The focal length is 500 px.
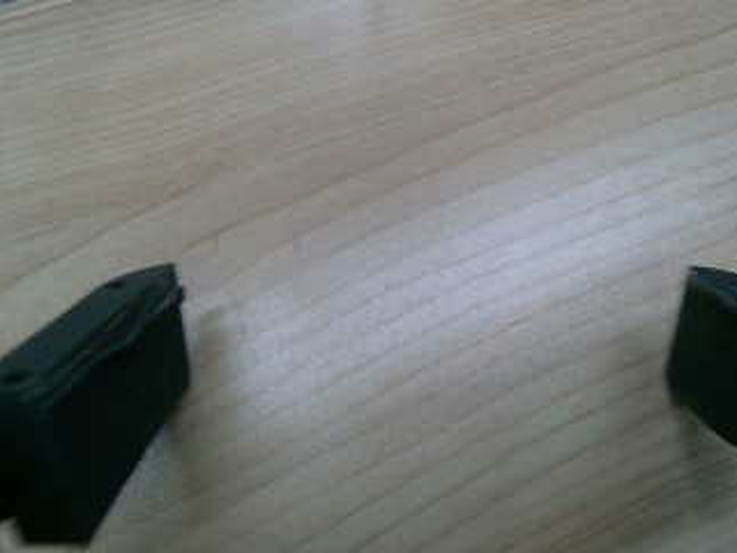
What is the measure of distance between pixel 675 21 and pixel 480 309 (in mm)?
97

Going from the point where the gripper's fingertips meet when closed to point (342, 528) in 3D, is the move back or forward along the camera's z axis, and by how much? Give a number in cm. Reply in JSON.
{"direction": "back", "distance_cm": 2.5}

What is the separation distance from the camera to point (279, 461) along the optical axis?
91 millimetres

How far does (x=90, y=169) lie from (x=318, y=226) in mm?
55

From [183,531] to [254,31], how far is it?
0.116 metres

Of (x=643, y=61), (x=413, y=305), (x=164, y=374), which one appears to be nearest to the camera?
(x=164, y=374)

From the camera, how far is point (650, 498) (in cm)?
8.7

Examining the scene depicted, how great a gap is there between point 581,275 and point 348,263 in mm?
48

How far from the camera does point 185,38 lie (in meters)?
0.129

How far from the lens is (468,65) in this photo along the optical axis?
0.407 feet

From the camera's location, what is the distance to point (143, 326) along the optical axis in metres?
0.073

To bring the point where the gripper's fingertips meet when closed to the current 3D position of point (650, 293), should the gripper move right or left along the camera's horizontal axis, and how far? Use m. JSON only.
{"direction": "right", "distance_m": 0.046}

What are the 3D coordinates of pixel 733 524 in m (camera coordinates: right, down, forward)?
(0.063, 0.043, 0.085)

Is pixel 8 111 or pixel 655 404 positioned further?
pixel 8 111

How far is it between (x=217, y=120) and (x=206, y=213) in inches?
0.98

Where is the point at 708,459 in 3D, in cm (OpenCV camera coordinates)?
(6.2, 3.3, 8.9)

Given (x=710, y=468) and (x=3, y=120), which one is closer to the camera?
(x=710, y=468)

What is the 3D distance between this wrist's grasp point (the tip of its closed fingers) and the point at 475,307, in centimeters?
1.5

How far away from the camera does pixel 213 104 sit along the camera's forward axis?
12.1 centimetres

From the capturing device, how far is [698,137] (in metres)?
0.115

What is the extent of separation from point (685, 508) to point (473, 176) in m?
0.076

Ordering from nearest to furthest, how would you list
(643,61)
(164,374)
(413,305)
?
(164,374)
(413,305)
(643,61)

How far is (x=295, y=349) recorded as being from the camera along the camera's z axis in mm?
99

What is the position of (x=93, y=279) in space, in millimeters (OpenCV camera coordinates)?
(-58, 1, 105)

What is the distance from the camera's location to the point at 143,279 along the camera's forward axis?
8.1 centimetres

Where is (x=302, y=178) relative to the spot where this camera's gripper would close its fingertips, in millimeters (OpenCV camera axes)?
(-26, -24, 1)

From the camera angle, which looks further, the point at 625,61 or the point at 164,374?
the point at 625,61
